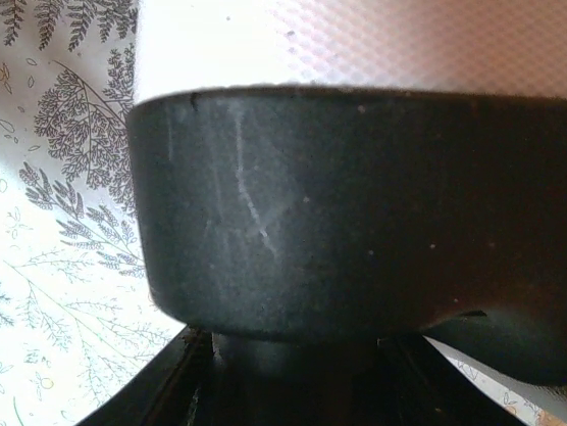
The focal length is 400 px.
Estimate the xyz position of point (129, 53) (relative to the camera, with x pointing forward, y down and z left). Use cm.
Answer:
(25.4, -10.3, 10.0)

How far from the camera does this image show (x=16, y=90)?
25.0cm

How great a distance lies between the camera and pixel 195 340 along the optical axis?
8.1cm

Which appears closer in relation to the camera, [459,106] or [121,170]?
[459,106]

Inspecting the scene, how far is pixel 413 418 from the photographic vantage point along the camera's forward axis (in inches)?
2.74

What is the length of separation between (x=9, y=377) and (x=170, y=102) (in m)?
0.305

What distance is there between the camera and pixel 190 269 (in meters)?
0.062

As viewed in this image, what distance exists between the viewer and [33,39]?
24.7cm

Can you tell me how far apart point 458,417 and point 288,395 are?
0.099 ft

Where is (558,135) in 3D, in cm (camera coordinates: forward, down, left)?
(5.9, -1.2, -4.2)

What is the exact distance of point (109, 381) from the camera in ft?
0.931

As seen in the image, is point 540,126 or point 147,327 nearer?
point 540,126

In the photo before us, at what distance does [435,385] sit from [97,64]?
0.269m

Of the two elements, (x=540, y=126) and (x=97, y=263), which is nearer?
(x=540, y=126)

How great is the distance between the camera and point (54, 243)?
26.6 centimetres

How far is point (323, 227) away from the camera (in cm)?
5.6

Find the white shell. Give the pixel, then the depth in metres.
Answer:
[366, 18], 0.056 metres

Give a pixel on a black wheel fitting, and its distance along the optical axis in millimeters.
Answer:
[366, 213], 56 millimeters

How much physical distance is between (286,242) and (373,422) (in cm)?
4.5
